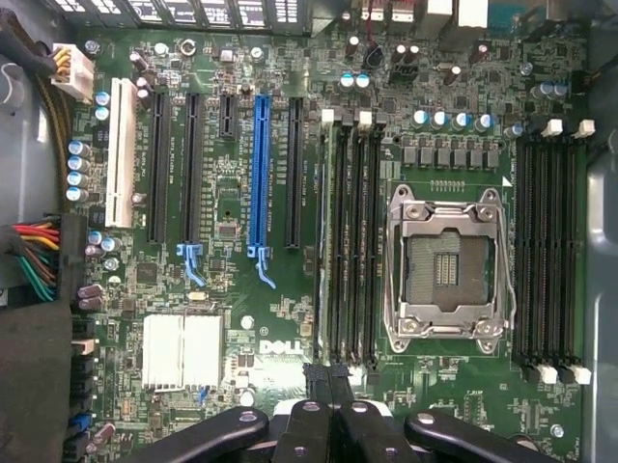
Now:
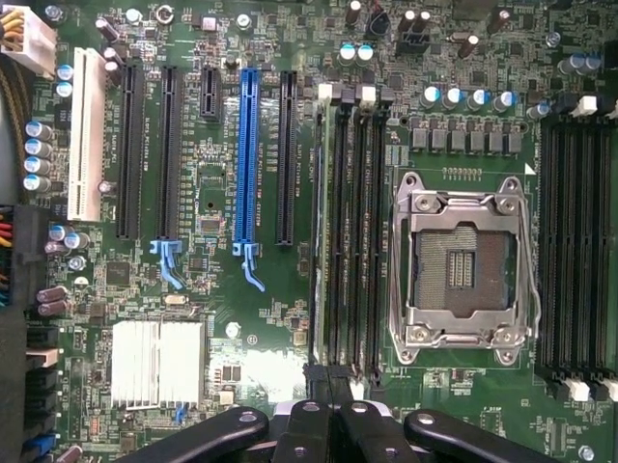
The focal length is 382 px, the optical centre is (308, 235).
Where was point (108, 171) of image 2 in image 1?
[138, 183]
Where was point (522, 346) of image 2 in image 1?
[501, 337]
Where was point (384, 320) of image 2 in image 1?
[380, 314]
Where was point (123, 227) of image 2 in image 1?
[152, 232]
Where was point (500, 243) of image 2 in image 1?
[481, 246]
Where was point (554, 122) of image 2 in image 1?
[527, 141]
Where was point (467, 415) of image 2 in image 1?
[453, 397]
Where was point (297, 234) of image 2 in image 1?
[304, 239]
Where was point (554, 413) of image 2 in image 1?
[529, 395]
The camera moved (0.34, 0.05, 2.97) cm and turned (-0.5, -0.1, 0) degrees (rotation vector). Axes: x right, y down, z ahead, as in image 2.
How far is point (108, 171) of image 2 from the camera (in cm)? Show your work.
Match in image 1: (138, 183)
Lens distortion: small
With the camera's turn undone = (138, 183) rotated by (0.5, 0.1, 0) degrees = (139, 180)
Shift in x = 139 - 108 = 31 px
Pixels from centre = 139 - 308 = -169 px
Depth = (focal length × move right - pixels from centre × move ahead) / shift = (382 × 0.34 - (-169) × 2.97) / 31 = (129.88 - (-501.93)) / 31 = 631.81 / 31 = 20.4 cm
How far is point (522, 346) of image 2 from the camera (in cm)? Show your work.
Match in image 1: (501, 337)
Lens distortion: small
With the camera's turn undone = (501, 337) rotated by (0.5, 0.1, 0) degrees = (501, 334)
Shift in x = 501 - 522 = -21 px
Pixels from centre = 501 - 308 = 193 px
Depth = (focal length × move right - pixels from centre × move ahead) / shift = (382 × 0.34 - 193 × 2.97) / (-21) = (129.88 - 573.21) / (-21) = -443.33 / (-21) = 21.1 cm
